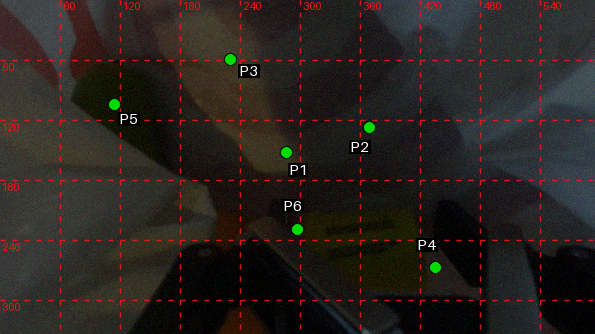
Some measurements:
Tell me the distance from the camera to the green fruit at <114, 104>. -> 0.16 m
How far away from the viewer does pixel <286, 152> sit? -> 0.18 m
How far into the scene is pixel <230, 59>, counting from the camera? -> 0.16 m
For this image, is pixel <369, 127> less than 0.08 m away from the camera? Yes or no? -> no
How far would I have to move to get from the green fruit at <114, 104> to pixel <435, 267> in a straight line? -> 0.18 m
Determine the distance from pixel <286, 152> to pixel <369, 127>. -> 0.05 m
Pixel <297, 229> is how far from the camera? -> 0.15 m
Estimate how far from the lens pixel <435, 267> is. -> 0.18 m
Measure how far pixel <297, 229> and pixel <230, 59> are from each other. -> 0.09 m
